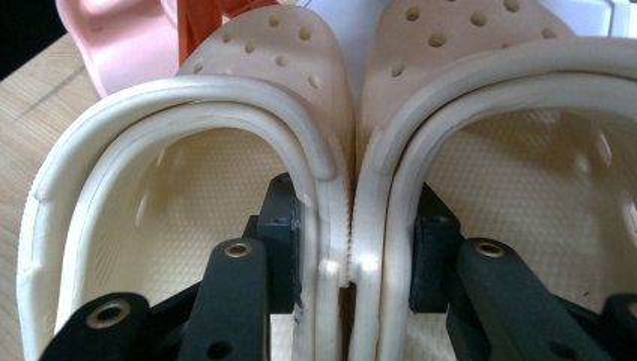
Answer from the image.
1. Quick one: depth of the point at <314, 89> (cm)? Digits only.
11.0
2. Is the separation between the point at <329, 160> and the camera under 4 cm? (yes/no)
no
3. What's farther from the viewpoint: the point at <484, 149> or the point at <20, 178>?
point at <20, 178>
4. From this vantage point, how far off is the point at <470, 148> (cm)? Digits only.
14.6
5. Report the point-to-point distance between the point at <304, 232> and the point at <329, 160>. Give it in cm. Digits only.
2.0
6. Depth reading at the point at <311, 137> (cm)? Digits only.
8.1
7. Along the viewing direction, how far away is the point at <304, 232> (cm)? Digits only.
8.4
